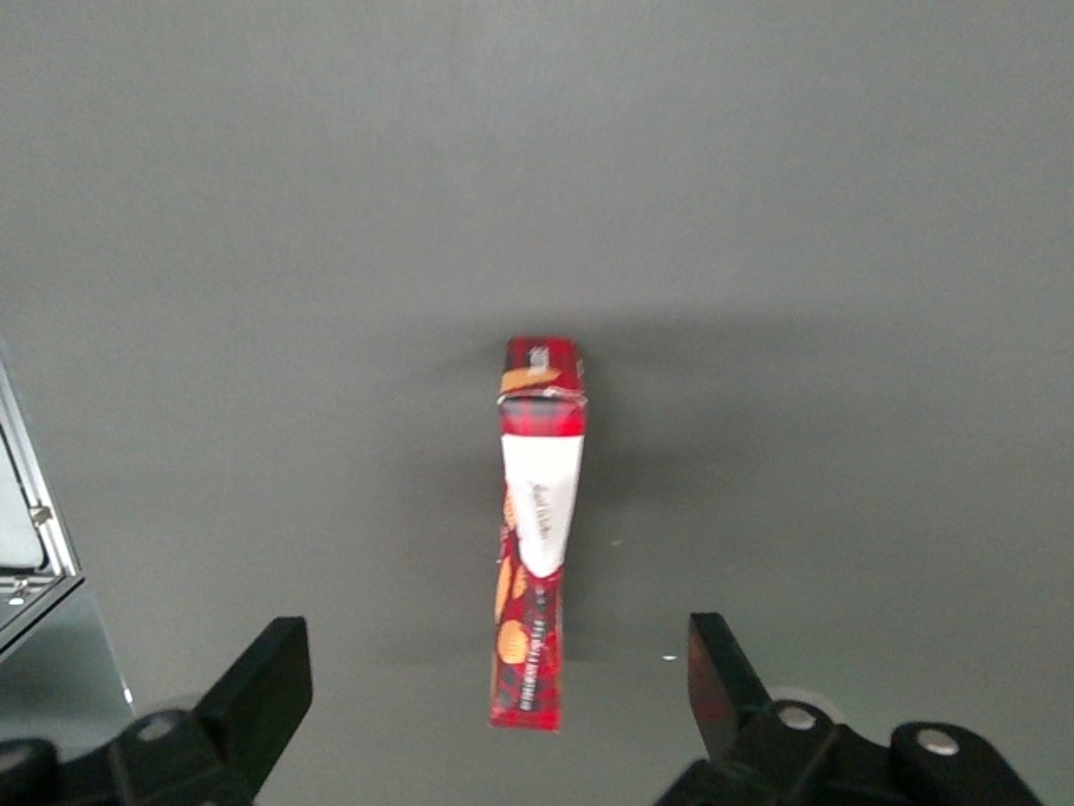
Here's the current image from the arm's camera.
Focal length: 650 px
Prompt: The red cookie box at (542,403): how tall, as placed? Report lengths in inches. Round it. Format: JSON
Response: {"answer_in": 4}

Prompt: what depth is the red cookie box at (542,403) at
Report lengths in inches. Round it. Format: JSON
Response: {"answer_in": 12}

